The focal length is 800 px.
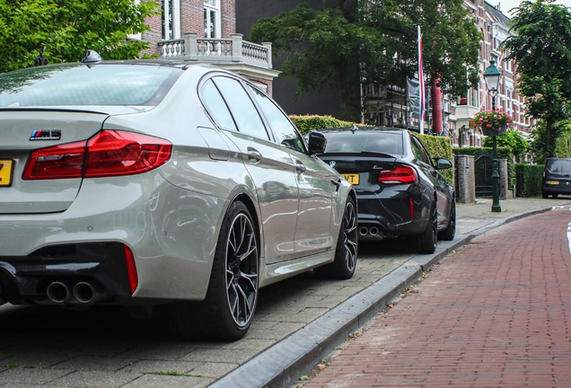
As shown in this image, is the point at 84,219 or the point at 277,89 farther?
the point at 277,89

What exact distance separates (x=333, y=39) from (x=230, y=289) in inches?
1447

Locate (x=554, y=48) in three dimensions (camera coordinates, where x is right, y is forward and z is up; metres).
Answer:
(15.83, 47.22, 8.59)

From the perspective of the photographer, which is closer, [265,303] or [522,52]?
[265,303]

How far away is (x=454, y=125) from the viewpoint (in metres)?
68.2

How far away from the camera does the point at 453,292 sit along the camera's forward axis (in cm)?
748

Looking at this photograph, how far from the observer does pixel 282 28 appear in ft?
139

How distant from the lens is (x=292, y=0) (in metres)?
46.7

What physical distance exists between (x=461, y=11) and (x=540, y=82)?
27.4ft

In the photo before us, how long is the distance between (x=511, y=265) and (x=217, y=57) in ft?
72.2

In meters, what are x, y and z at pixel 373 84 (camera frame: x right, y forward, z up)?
(5.11, 46.78, 6.36)

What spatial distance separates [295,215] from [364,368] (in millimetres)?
1552

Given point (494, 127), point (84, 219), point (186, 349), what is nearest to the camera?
point (84, 219)

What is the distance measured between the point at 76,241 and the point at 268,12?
45.0 meters

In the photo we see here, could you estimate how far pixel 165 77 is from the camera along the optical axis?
474cm

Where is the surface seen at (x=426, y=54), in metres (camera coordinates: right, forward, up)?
(7.25, 41.09, 7.15)

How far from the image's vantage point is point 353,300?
20.3 ft

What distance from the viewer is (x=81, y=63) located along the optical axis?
5.24 meters

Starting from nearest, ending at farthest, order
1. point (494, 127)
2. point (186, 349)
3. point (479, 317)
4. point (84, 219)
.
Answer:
point (84, 219), point (186, 349), point (479, 317), point (494, 127)

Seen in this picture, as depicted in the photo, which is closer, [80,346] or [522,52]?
[80,346]

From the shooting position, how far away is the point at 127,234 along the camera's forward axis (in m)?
3.78

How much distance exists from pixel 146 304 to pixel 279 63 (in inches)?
1762

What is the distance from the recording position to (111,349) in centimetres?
444
